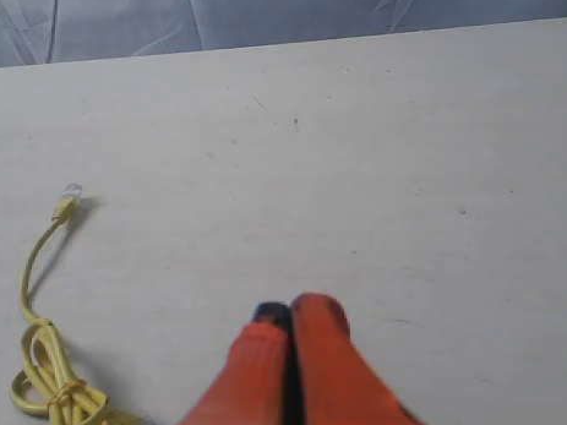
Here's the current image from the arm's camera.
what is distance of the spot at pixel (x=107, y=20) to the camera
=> 80 cm, roughly.
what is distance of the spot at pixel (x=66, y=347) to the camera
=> 36 cm, roughly.
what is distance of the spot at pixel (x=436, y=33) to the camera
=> 64 cm, roughly.
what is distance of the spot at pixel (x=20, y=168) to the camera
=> 53 cm, roughly.
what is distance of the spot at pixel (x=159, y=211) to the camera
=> 45 cm, roughly.
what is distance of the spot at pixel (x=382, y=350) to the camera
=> 33 cm, roughly.
